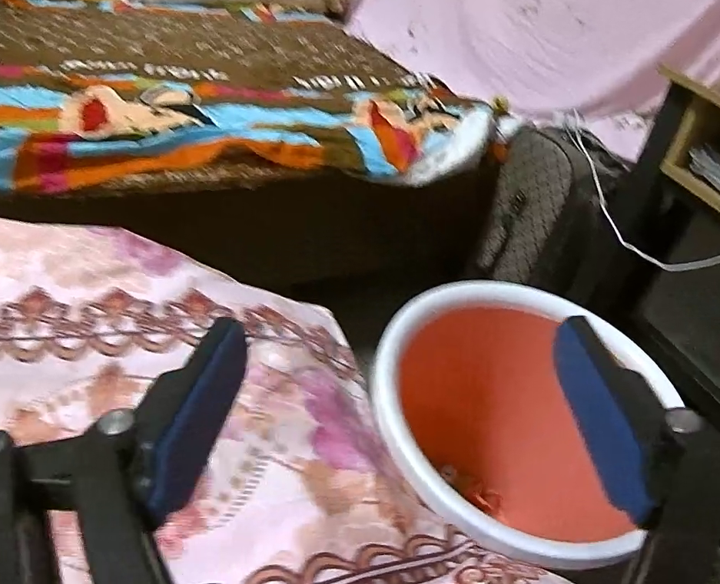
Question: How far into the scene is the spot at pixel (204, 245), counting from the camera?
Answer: 64.8cm

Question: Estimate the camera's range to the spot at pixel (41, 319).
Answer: 21.2cm

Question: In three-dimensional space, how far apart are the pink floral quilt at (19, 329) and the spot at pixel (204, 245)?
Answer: 45.7cm

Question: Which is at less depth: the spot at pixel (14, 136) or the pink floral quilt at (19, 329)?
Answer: the pink floral quilt at (19, 329)

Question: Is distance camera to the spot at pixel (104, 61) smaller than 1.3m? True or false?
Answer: true

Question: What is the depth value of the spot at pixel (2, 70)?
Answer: 65.9cm

